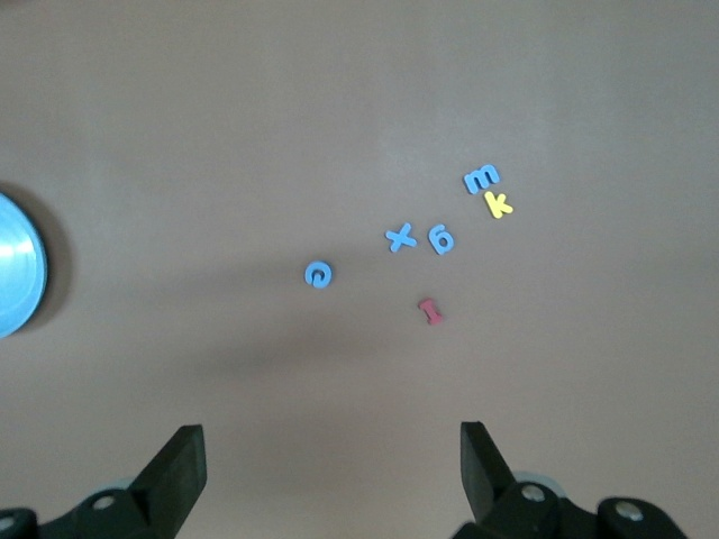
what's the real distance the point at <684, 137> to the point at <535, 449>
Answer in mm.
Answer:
Estimated: 411 millimeters.
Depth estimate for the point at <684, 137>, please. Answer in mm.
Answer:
Approximately 488 millimeters.
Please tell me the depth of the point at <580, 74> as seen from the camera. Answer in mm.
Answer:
Somewhere near 484 millimeters.
